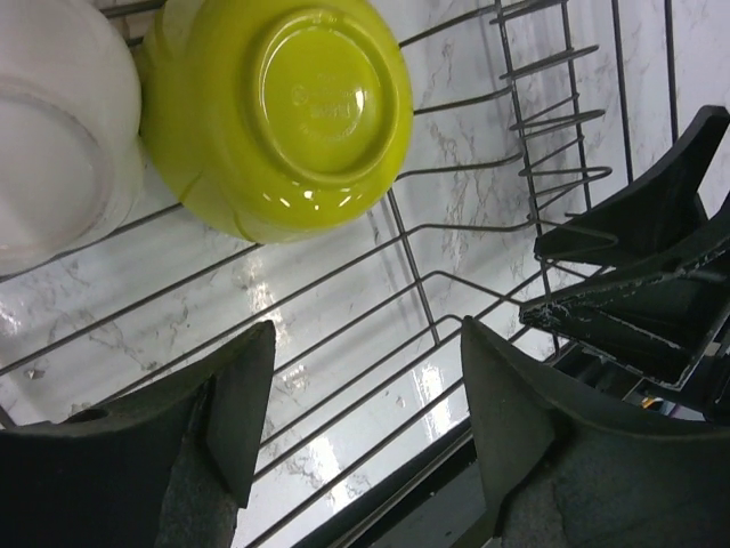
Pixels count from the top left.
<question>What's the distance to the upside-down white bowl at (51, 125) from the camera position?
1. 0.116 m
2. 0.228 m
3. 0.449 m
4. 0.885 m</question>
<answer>1. 0.116 m</answer>
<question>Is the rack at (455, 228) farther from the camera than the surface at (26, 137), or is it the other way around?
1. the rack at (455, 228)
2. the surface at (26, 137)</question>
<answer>1. the rack at (455, 228)</answer>
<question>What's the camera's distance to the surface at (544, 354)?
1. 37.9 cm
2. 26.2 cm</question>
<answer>1. 37.9 cm</answer>
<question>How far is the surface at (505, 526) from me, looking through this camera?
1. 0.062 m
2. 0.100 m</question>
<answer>2. 0.100 m</answer>
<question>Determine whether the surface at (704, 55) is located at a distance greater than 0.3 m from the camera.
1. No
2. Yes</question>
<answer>2. Yes</answer>
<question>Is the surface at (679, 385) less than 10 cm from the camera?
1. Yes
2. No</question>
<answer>2. No</answer>
